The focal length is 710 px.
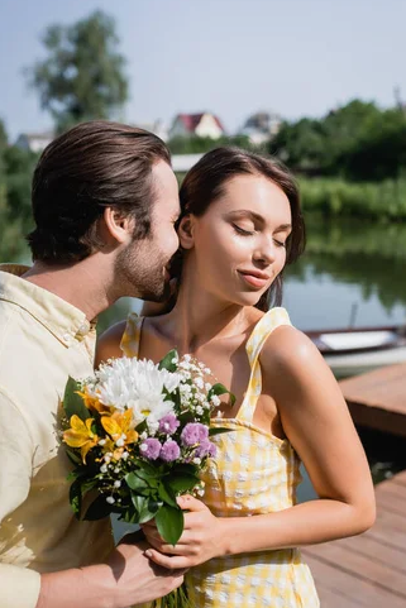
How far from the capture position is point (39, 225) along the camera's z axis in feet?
5.09

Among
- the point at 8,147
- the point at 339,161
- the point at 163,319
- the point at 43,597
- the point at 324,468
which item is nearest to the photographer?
the point at 43,597

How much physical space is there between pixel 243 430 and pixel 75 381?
1.38 feet

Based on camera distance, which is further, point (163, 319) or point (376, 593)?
point (376, 593)

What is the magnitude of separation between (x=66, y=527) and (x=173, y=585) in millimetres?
247

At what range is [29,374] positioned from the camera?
4.36 ft

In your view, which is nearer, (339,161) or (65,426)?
(65,426)

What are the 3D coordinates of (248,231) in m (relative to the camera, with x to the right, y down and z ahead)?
(0.11, -0.17, 1.68)

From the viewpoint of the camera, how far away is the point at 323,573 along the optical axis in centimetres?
354

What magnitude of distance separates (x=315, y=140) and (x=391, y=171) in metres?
4.58

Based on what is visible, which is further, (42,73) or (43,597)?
(42,73)

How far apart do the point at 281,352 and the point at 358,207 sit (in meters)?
33.0

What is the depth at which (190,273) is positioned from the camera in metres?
1.85

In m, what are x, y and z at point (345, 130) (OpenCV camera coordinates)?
(8.54, -10.36, 42.81)

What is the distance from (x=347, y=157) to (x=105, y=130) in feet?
133

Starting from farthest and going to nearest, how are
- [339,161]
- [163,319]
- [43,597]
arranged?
1. [339,161]
2. [163,319]
3. [43,597]

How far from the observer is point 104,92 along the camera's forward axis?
43.4m

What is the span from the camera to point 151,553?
4.62 ft

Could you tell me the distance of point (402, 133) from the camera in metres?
39.3

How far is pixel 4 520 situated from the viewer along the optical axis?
1.35 m

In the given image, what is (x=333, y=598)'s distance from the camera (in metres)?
3.33

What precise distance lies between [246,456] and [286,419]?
13cm

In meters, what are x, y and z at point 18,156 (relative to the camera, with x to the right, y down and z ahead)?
(-8.18, -6.56, 31.66)
